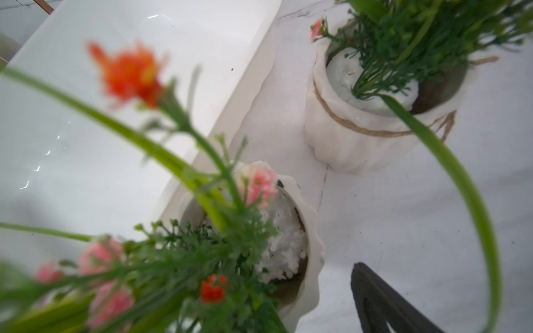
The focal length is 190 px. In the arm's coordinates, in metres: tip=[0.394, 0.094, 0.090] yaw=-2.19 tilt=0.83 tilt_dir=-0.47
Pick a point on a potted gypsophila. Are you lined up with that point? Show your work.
Potted gypsophila: at (108, 300)
Going straight down, the gripper lands at: (273, 260)
Gap right in the image ≈ -0.039 m
Gap up in the image ≈ -0.002 m
Image right, in the arm's axes = (cos(yaw), sin(yaw)) = (cos(-2.19), sin(-2.19)) = (-0.580, -0.814)
Image up, in the arm's axes = (-sin(yaw), cos(yaw)) = (0.814, -0.580)
Move = gap right × image right + gap up × image up = -0.039 × (-0.580, -0.814) + (-0.002) × (0.814, -0.580) = (0.021, 0.033) m
New position = tip + move = (0.394, 0.094) + (0.021, 0.033) = (0.415, 0.127) m
Length of the move = √(0.021² + 0.033²) = 0.039 m
Lined up (within 0.02 m)? 0.039 ≥ 0.02, so no
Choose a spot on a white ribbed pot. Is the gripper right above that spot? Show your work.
White ribbed pot: at (356, 139)
Going straight down, the gripper lands at: (273, 260)
Gap right in the image ≈ 0.058 m
Gap up in the image ≈ 0.070 m
Image right, in the arm's axes = (cos(yaw), sin(yaw)) = (cos(-2.19), sin(-2.19)) = (-0.580, -0.814)
Image up, in the arm's axes = (-sin(yaw), cos(yaw)) = (0.814, -0.580)
Move = gap right × image right + gap up × image up = 0.058 × (-0.580, -0.814) + 0.070 × (0.814, -0.580) = (0.023, -0.088) m
New position = tip + move = (0.394, 0.094) + (0.023, -0.088) = (0.417, 0.006) m
Length of the move = √(0.023² + (-0.088)²) = 0.091 m
Lined up (within 0.02 m)? 0.091 ≥ 0.02, so no
